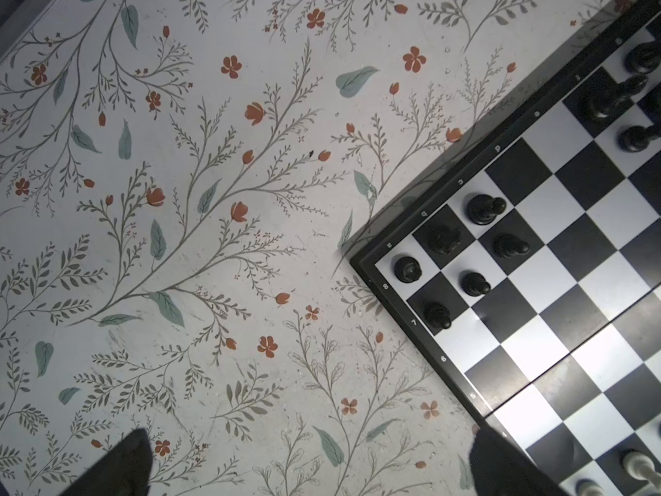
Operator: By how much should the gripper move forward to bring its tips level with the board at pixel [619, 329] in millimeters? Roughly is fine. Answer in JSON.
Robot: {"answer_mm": 112}
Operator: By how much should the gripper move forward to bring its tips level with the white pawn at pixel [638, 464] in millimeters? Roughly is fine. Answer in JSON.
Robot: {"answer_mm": 71}
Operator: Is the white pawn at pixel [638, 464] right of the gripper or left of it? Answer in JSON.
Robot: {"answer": "right"}
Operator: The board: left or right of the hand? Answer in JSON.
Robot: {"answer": "right"}
